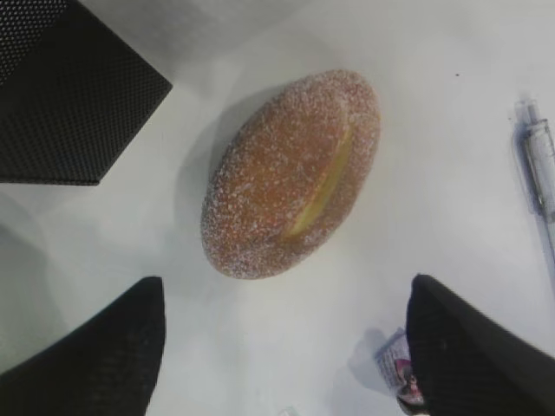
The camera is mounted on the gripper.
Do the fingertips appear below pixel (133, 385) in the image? no
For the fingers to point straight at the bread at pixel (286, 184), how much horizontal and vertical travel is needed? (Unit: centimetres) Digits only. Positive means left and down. -0.1, -1.5
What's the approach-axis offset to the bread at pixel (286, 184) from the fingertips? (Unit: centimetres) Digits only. 6.2
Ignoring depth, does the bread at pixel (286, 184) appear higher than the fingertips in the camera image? yes
